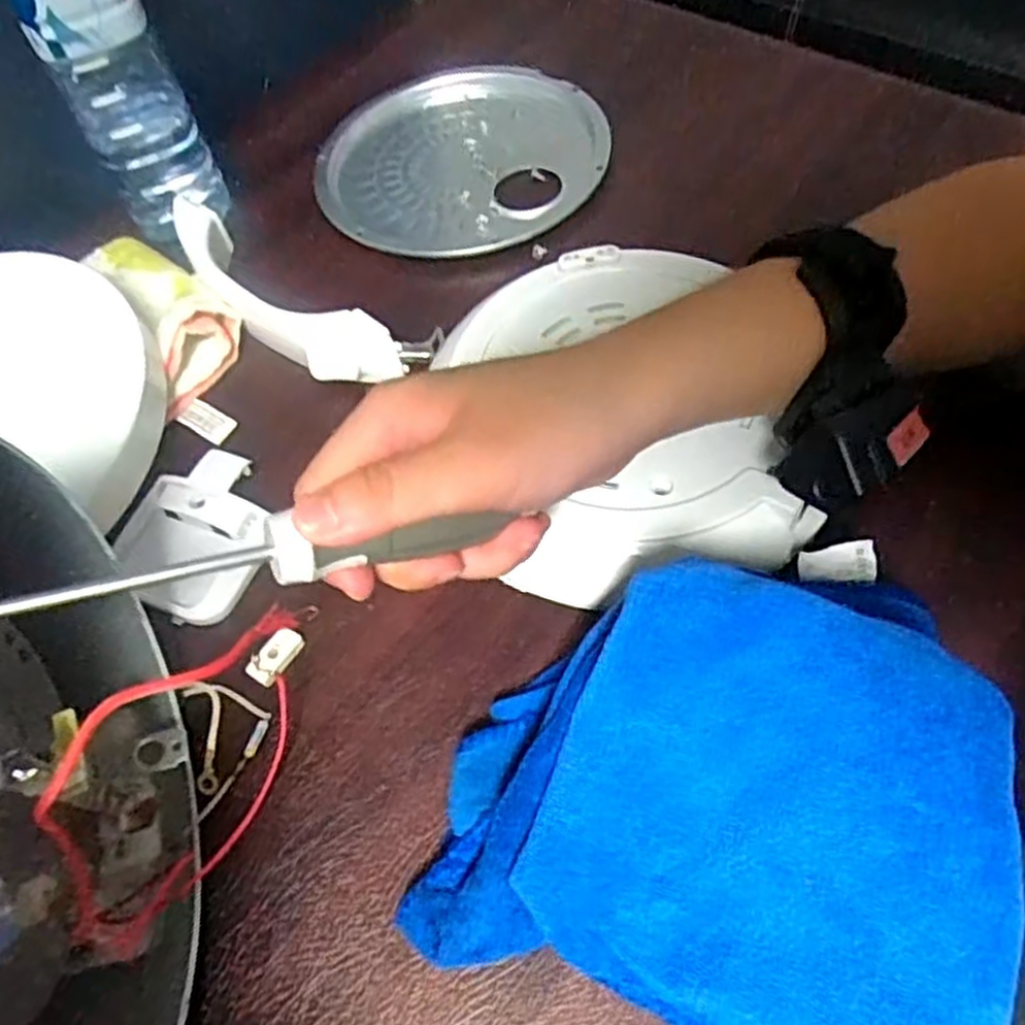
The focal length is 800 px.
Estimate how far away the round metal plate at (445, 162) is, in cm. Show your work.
Edge pixels: (315, 200), (610, 126)
Actual size ≈ 19.6 cm
Size in pixels = √((610 - 315)² + (200 - 126)²) = 304 px
Depth = focal length · actual size / size in pixels = 800 · 19.6 / 304 = 51.6 cm
